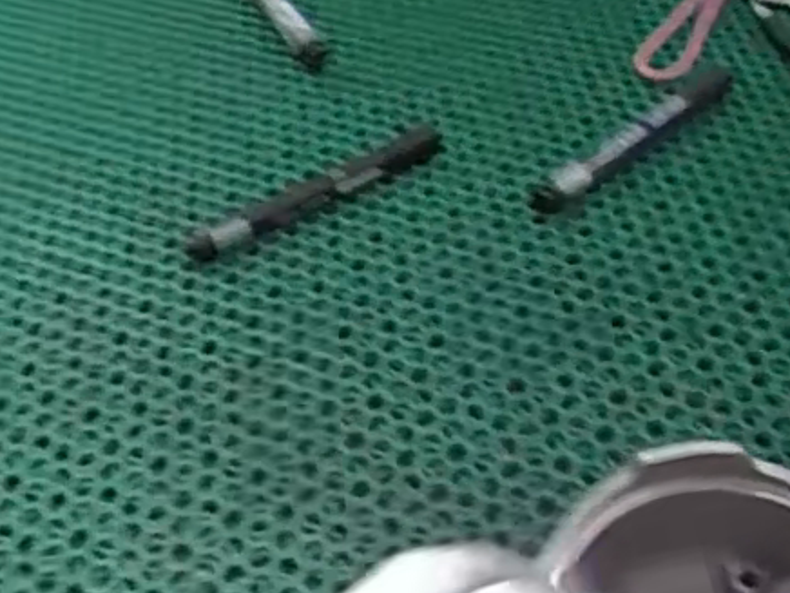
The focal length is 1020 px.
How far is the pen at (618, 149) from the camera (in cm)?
54.1
